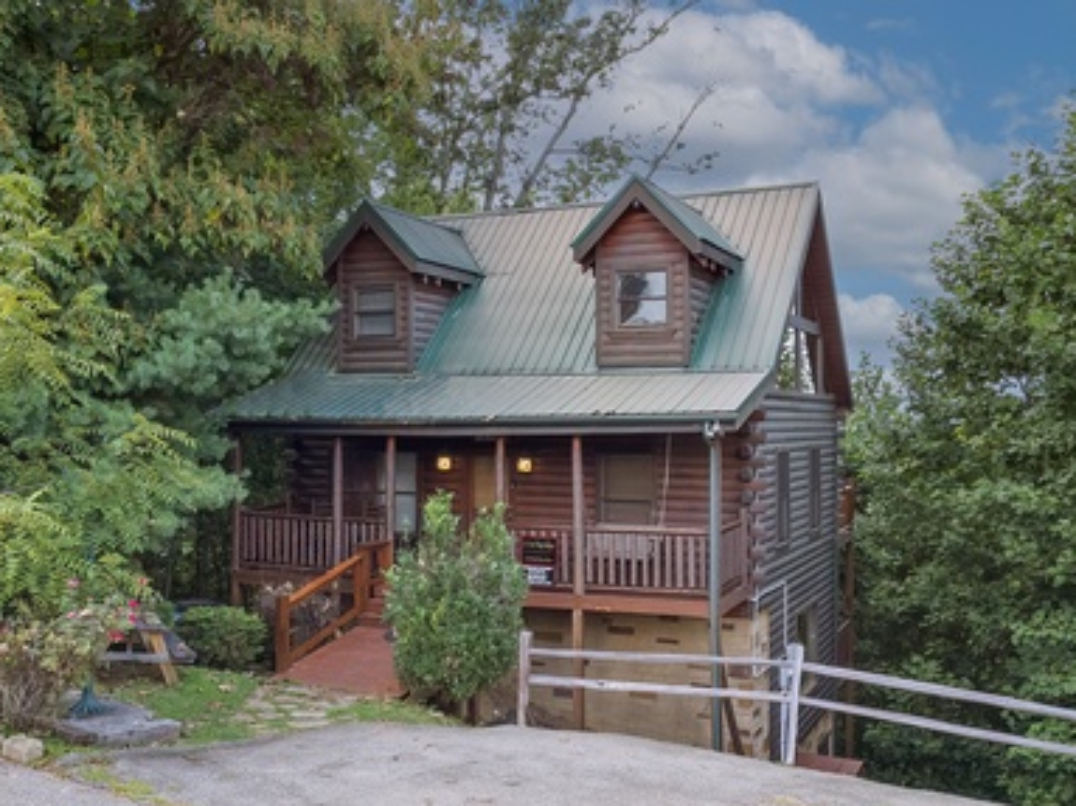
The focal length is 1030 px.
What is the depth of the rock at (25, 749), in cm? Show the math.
Edge pixels: (0, 745), (44, 755)
True span ≈ 34.8 cm
Span in the image = √((44 - 0)² + (755 - 745)²) = 45 px
Depth = focal length · true span / span in the image = 1030 · 34.8 / 45 = 796.5 cm
